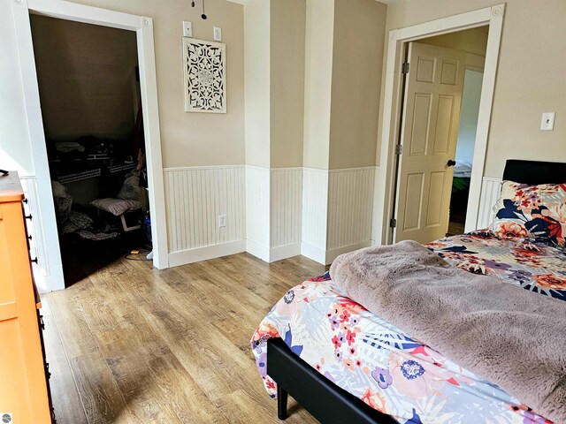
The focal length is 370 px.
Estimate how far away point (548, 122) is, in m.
2.461
